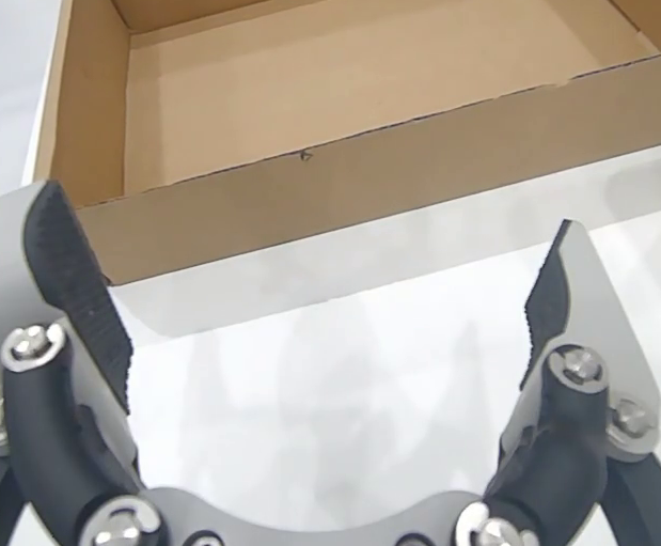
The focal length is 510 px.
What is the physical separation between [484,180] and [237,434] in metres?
0.158

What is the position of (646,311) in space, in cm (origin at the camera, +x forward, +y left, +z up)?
(21.9, -12.7, -1.5)

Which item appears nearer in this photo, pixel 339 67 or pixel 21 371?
pixel 21 371

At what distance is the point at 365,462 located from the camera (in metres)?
0.203

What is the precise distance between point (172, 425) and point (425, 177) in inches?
5.96

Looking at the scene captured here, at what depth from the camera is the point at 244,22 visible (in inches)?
13.16

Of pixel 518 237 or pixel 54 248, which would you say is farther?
pixel 518 237

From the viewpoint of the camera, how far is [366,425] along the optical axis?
20.9 centimetres

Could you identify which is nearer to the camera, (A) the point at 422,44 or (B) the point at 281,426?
(B) the point at 281,426

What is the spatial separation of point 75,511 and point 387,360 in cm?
15.9

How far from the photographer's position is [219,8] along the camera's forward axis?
0.332 metres

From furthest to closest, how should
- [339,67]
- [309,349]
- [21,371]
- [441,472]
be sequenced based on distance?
[339,67] → [309,349] → [441,472] → [21,371]

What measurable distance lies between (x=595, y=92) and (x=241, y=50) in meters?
0.213

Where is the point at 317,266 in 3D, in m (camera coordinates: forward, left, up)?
(0.243, 0.006, 0.003)

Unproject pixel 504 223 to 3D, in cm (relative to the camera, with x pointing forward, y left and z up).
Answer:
(24.5, -8.0, 2.3)

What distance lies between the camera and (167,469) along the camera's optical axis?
0.206 metres

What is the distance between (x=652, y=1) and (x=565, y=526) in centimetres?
32.1

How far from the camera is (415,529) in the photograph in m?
0.069

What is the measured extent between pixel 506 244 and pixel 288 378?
0.114 m

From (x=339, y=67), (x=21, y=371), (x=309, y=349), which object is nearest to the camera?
(x=21, y=371)

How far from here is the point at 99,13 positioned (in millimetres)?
284

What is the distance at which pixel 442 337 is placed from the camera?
8.76 inches

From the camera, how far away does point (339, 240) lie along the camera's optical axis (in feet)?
0.812
